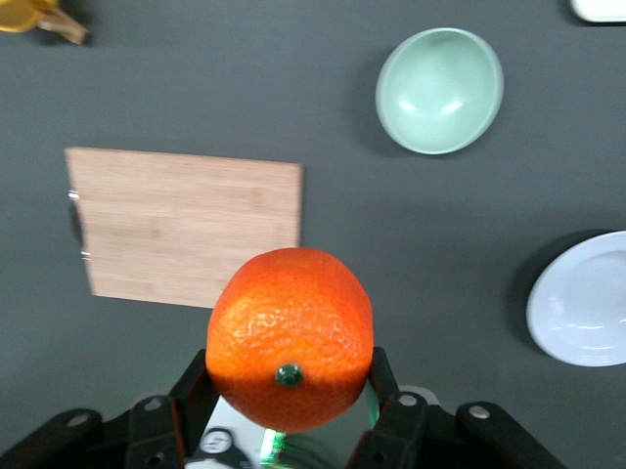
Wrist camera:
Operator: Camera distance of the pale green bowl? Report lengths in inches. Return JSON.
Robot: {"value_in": 18.3}
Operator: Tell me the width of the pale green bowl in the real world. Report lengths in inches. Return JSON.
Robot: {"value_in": 5.5}
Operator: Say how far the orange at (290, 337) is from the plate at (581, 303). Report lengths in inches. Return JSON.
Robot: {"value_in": 22.9}
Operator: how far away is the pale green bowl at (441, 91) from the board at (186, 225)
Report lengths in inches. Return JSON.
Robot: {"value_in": 15.4}
